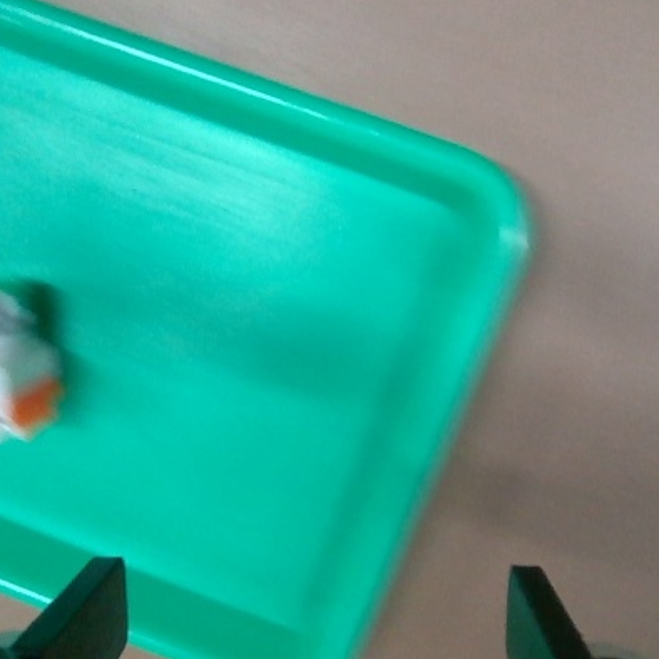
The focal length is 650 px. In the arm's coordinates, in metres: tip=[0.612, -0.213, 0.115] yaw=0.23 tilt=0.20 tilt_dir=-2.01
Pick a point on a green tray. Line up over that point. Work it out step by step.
Green tray: pixel (280, 270)
Where the gripper would land: (366, 438)
Gap right in the image ≈ -0.034 m
Gap up in the image ≈ 0.072 m
Image right, in the arm's axes = (cos(yaw), sin(yaw)) = (cos(0.23), sin(0.23)) = (0.974, 0.228)
Image up, in the arm's axes = (-sin(yaw), cos(yaw)) = (-0.228, 0.974)
Move = gap right * image right + gap up * image up = -0.034 * (0.974, 0.228) + 0.072 * (-0.228, 0.974) = (-0.050, 0.062) m
Goal = tip + move = (0.612, -0.213) + (-0.050, 0.062) = (0.562, -0.151) m
Distance to move = sqrt((-0.050)^2 + 0.062^2) = 0.080 m
Already lined up (within 0.02 m)? 0.080 >= 0.02, so no
